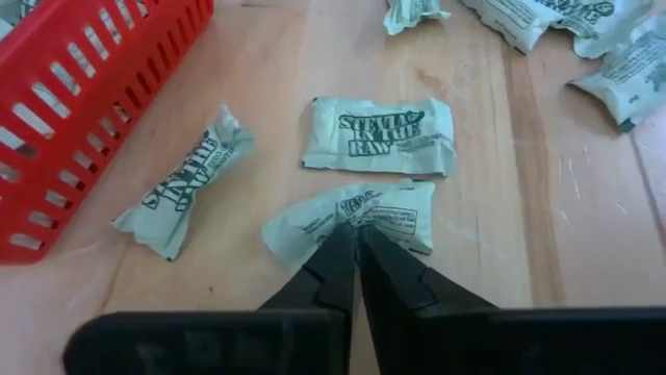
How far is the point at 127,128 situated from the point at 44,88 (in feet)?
0.122

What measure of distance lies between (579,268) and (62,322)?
16.2 centimetres

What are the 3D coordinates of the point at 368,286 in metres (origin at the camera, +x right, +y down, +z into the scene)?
(0.010, 0.027, 0.092)

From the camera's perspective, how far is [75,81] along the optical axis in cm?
9.4

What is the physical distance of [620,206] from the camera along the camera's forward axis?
0.380 ft

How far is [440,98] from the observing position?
13.6 cm

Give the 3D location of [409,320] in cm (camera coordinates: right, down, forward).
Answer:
(1.5, 2.5, 6.4)

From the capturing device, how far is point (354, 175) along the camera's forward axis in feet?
0.400

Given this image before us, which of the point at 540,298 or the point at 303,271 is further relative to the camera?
the point at 540,298

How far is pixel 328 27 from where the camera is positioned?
0.500ft

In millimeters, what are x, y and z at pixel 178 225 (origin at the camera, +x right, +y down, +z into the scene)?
(-49, 12, 108)

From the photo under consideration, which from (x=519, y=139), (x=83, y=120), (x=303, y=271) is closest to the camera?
(x=303, y=271)

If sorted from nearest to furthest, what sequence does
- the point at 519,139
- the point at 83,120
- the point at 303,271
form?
1. the point at 303,271
2. the point at 83,120
3. the point at 519,139

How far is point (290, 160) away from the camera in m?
0.125

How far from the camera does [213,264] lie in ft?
0.359

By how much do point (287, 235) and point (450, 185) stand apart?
5.9 centimetres

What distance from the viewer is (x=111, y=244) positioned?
112mm

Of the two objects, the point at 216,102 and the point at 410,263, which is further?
the point at 216,102

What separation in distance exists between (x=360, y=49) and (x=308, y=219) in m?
0.082

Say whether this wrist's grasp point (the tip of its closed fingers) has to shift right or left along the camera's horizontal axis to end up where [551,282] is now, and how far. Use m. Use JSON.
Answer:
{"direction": "right", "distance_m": 0.059}

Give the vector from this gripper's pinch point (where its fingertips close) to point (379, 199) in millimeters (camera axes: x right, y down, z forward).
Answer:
(6, -14, 4)

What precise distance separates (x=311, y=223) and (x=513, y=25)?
0.120m

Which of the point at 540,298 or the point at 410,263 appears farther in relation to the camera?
the point at 540,298

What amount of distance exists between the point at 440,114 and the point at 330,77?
47 mm

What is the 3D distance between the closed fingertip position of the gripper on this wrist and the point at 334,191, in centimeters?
2.0

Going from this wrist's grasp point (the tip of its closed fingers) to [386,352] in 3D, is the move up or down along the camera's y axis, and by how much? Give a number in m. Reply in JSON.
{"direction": "down", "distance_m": 0.020}

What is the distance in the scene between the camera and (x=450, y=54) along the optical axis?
145mm
